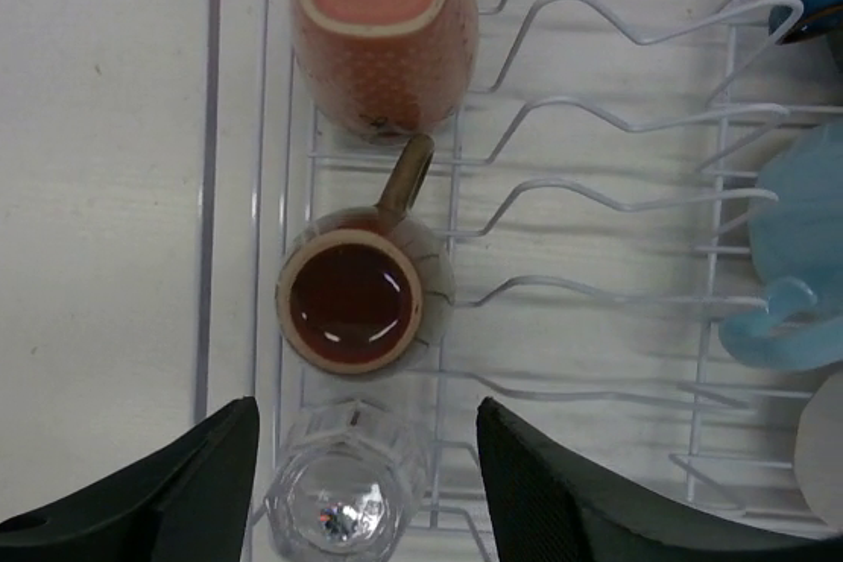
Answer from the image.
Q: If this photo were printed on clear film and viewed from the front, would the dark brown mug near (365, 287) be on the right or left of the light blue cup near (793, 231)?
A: left
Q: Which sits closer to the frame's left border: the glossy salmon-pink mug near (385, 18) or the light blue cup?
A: the glossy salmon-pink mug
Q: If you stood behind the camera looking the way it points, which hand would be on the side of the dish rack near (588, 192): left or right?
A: right
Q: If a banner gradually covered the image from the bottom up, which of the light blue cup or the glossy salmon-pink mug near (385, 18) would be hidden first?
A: the light blue cup
